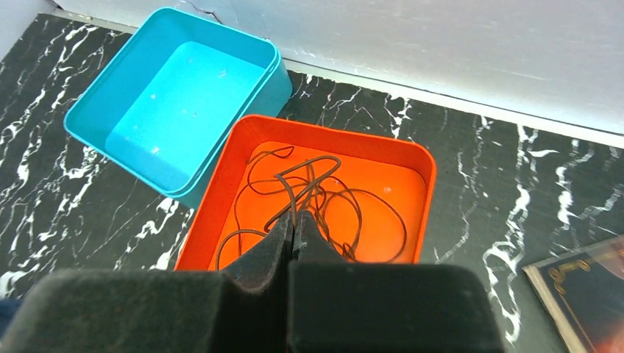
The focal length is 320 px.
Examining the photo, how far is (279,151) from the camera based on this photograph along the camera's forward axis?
0.34 m

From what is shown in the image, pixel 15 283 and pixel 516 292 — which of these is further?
pixel 15 283

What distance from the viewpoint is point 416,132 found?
325 millimetres

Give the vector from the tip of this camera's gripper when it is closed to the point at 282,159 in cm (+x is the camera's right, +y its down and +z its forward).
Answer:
(-2.3, -3.9, 18.7)

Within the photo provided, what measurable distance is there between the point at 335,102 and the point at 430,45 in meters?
0.11

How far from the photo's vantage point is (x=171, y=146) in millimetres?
370

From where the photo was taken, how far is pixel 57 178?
387mm

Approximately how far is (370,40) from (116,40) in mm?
369

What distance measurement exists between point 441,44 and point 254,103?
0.609ft

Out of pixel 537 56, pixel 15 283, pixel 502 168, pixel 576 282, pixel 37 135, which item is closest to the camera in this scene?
pixel 576 282

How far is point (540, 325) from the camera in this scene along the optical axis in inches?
9.80

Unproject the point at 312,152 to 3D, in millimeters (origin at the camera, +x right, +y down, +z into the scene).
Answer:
(0, -28, 333)

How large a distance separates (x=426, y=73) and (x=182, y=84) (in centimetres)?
29.2

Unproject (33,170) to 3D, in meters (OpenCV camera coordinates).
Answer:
(-0.352, -0.011, 0.398)

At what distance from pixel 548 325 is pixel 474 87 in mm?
221

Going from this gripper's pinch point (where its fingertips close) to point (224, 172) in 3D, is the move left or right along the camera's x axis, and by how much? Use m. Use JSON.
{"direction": "left", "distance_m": 0.074}

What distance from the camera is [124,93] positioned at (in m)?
0.39

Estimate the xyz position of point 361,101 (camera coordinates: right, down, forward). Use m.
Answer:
(0.054, -0.086, 0.349)

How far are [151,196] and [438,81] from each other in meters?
0.34

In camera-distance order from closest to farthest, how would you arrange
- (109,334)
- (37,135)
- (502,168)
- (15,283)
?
(109,334) < (502,168) < (15,283) < (37,135)

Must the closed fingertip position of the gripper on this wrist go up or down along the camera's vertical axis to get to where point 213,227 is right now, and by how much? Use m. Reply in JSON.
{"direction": "down", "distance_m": 0.027}

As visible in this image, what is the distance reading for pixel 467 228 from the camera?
28.4 centimetres

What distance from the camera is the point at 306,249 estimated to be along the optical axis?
0.09 m

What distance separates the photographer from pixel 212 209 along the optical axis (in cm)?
29.0

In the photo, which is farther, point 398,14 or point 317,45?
point 317,45

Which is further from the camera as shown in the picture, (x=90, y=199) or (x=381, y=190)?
(x=90, y=199)

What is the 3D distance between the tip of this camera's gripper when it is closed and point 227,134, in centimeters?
17.7
